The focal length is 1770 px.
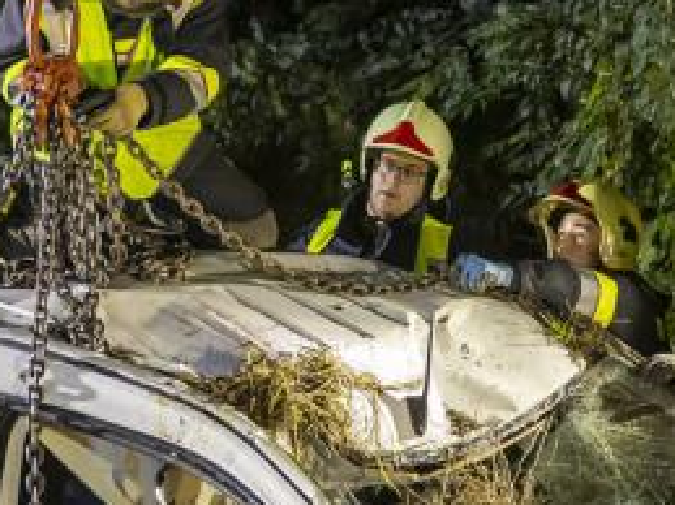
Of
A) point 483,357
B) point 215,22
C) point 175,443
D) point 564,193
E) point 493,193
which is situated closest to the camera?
point 175,443

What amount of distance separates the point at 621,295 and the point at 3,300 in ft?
7.12

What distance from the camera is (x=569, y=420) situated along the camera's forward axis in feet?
12.4

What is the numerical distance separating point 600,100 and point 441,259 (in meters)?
0.81

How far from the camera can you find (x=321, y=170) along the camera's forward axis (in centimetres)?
847

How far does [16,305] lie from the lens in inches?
139

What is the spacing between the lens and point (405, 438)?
3.59m

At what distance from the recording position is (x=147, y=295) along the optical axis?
3.57 m

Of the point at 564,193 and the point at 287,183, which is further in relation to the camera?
the point at 287,183

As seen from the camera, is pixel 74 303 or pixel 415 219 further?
pixel 415 219

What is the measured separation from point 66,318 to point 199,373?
0.91ft

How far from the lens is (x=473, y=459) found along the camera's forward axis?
11.7 feet

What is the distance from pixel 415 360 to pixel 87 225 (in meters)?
0.74

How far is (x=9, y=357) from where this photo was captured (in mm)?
3304

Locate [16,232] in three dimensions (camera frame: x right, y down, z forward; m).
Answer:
(-0.74, -0.05, 4.14)

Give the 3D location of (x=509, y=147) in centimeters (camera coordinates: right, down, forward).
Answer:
(69, -43, 709)

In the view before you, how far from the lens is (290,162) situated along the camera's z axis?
8.76 metres

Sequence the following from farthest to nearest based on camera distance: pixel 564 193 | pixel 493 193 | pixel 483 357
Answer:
pixel 493 193 > pixel 564 193 > pixel 483 357

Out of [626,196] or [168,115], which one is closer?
[168,115]

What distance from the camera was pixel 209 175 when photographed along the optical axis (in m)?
5.31

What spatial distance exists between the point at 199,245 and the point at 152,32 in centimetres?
58

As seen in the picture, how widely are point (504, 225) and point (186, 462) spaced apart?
4631 mm

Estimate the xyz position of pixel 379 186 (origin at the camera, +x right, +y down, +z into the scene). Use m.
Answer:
(0.14, -0.23, 6.07)
